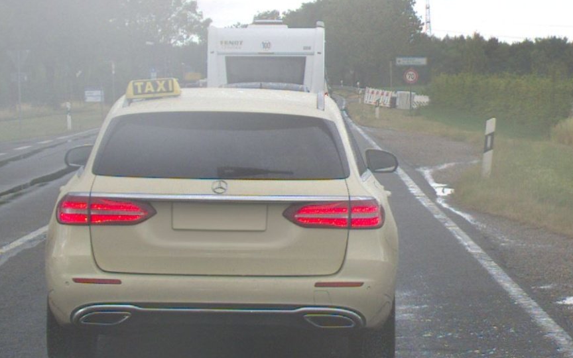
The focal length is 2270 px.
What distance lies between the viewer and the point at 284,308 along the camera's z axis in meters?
10.8

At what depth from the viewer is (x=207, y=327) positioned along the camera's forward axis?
10.8m

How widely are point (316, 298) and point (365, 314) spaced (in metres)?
0.24

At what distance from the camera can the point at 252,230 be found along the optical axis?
11.0 m

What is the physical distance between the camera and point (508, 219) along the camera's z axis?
2500 cm

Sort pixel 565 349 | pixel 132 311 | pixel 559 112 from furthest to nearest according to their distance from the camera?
pixel 559 112 → pixel 565 349 → pixel 132 311

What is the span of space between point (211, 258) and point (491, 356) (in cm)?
240

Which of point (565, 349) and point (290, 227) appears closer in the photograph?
point (290, 227)

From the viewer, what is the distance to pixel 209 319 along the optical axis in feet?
35.2

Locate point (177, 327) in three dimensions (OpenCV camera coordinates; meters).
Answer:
(-0.52, 0.70, 10.90)

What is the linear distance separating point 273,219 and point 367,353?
2.54ft

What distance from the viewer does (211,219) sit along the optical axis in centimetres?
1088

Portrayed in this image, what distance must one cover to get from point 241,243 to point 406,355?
1001 millimetres

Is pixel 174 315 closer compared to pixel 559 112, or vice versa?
pixel 174 315

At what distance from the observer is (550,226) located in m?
23.4

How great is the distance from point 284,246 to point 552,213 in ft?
45.7

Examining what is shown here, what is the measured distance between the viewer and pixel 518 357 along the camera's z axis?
12.6 meters

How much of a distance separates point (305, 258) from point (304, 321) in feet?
0.97

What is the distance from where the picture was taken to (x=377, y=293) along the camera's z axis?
10898mm

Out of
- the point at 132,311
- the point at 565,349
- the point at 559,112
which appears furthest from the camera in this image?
the point at 559,112

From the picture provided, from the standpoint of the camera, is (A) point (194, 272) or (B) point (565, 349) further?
(B) point (565, 349)

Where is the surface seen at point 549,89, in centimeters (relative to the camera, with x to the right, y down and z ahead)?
(856, -289, 7389)

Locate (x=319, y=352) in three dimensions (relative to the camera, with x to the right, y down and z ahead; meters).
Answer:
(0.16, 0.82, 10.88)
